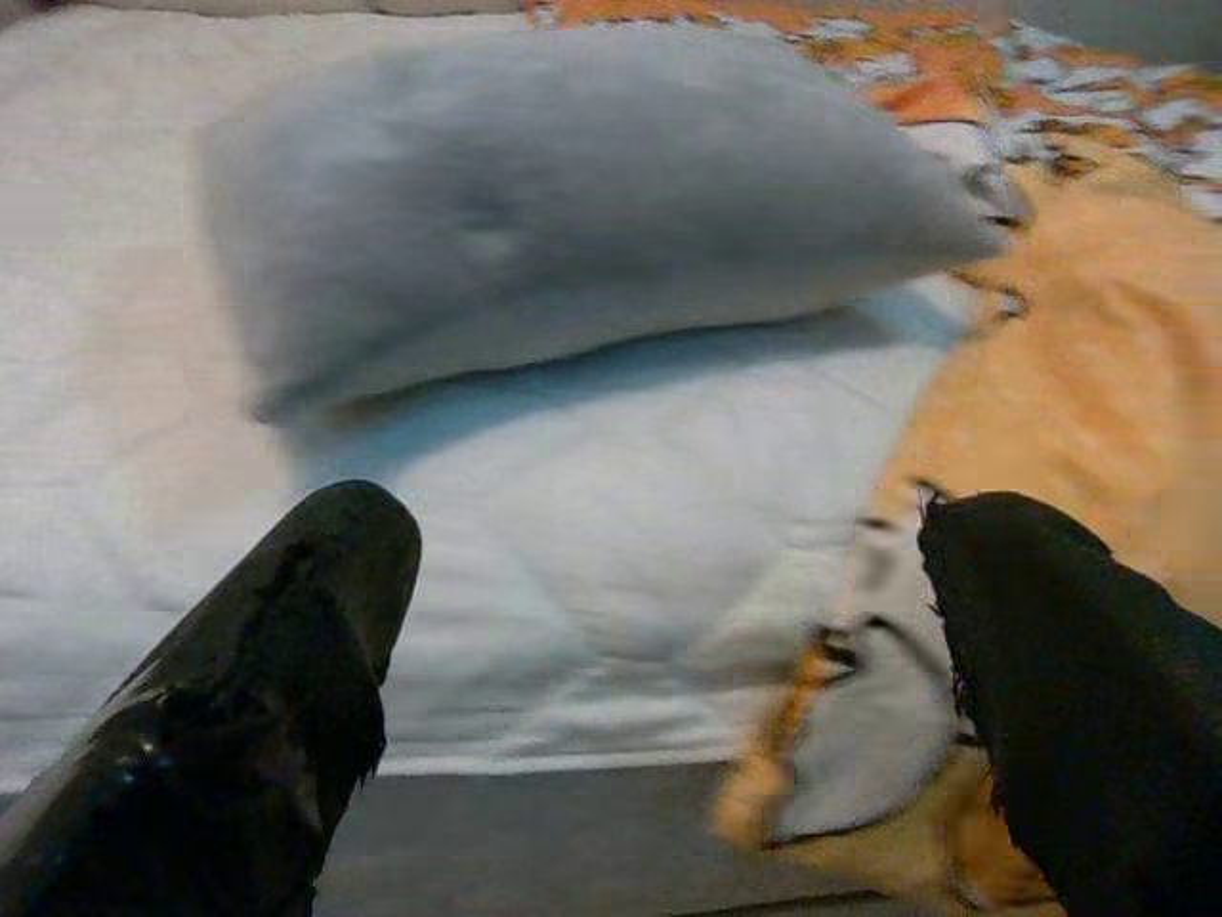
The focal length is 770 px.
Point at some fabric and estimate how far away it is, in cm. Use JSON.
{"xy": [1089, 677], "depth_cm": 7.0}
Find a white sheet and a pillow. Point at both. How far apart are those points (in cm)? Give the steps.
White sheet: pixel (634, 511), depth ~ 34.3 cm
Pillow: pixel (520, 199), depth ~ 32.6 cm
Offset in the image plane ~ 14.2 cm
Depth offset = 34.3 - 32.6 = 1.7 cm
Straight-line distance = sqrt(offset in the image plane**2 + depth offset**2) = sqrt(14.2**2 + 1.7**2) = 14.3 cm
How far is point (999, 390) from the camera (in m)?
0.392
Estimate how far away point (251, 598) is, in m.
0.069
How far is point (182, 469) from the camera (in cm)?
35.0
